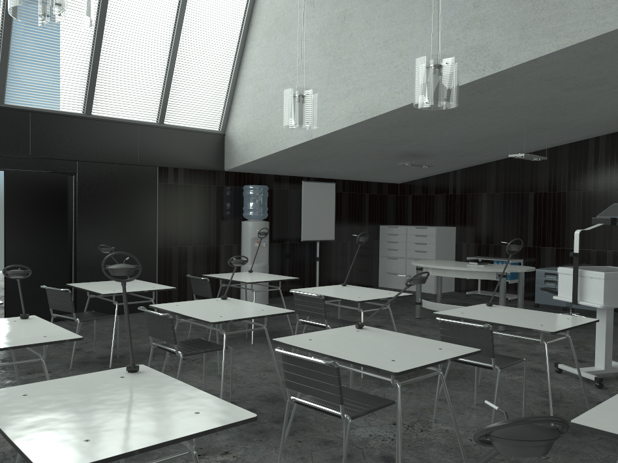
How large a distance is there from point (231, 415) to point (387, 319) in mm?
5681

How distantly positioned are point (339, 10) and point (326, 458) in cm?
532

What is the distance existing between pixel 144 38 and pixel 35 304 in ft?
11.6

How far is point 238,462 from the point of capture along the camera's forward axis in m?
3.19

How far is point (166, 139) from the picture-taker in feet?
26.2

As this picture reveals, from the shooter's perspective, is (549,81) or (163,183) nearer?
(549,81)

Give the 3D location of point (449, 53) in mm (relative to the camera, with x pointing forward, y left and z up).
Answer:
(5685, -1385, 1754)

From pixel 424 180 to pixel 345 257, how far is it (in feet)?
6.96

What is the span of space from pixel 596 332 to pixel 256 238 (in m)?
4.91

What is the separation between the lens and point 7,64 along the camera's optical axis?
21.4ft

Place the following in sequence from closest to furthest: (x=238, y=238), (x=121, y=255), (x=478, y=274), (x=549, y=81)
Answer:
1. (x=549, y=81)
2. (x=478, y=274)
3. (x=121, y=255)
4. (x=238, y=238)

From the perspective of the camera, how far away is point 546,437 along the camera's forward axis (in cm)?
89

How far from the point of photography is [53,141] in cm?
700

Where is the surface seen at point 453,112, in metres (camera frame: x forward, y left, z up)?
(6.51, -1.64, 1.35)

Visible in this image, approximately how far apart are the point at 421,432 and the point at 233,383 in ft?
5.42

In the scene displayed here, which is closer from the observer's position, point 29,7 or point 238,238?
point 29,7

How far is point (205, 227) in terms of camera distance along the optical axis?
8.42 m

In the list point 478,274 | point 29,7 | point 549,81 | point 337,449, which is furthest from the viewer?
point 478,274

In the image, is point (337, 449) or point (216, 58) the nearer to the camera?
point (337, 449)

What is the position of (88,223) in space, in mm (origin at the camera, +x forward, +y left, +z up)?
(7317, 2770, 103)

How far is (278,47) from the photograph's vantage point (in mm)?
7696

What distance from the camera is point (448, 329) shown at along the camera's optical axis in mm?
3753

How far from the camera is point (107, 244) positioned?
295 inches
